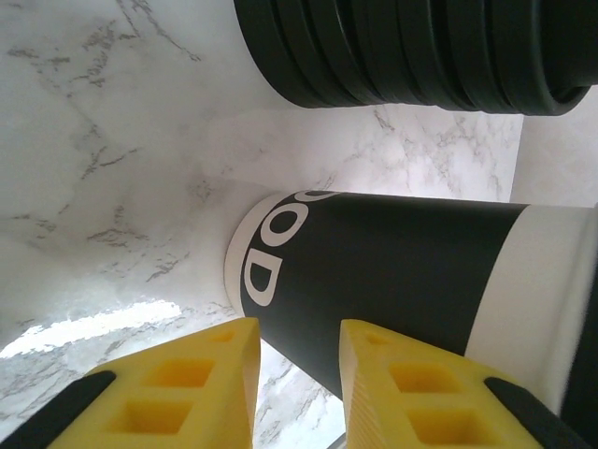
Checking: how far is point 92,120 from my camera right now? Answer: about 100 millimeters
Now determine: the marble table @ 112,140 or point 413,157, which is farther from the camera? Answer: point 413,157
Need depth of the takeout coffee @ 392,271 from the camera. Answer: about 90 millimeters
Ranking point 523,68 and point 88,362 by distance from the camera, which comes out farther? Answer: point 88,362
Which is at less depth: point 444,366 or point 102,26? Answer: point 444,366
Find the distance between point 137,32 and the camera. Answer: about 105 millimeters
